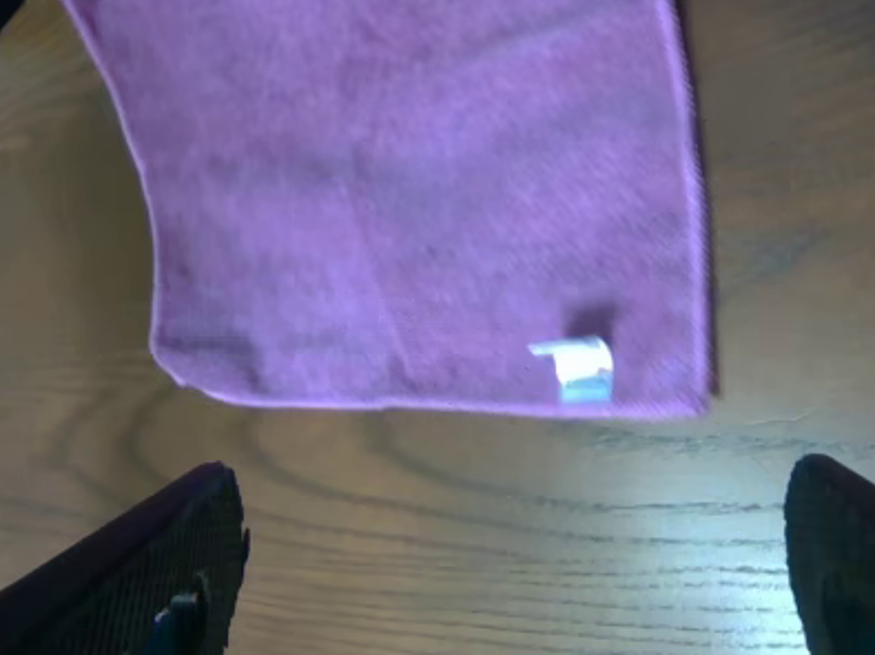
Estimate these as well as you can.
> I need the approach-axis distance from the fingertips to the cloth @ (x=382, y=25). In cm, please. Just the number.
25.4
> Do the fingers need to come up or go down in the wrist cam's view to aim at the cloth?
up
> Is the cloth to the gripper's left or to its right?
left
